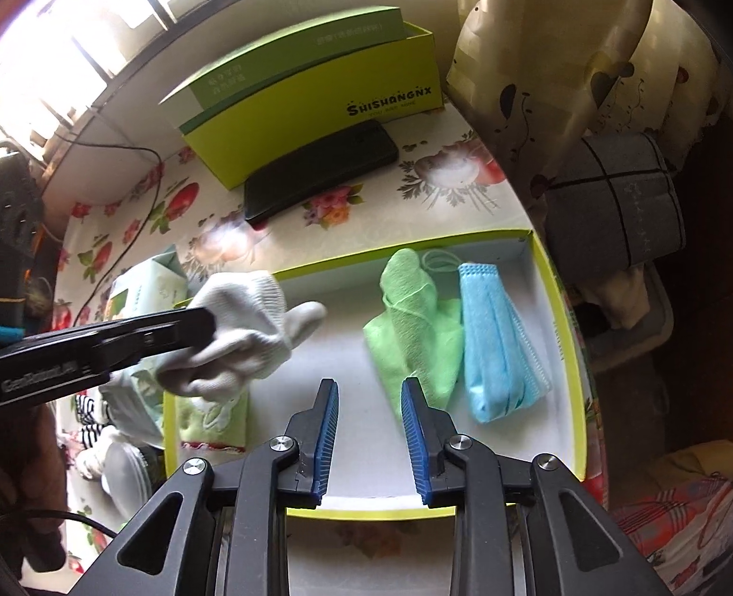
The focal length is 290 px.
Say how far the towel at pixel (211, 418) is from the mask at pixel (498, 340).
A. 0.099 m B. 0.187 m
B
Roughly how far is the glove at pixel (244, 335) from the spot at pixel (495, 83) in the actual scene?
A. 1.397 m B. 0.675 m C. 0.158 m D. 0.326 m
D
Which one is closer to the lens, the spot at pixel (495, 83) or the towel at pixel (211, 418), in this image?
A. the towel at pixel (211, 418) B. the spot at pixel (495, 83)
A
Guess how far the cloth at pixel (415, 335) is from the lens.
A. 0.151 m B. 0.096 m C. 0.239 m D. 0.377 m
A
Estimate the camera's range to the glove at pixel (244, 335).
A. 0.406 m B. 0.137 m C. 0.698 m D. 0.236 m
B
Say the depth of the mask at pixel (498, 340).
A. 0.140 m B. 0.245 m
A
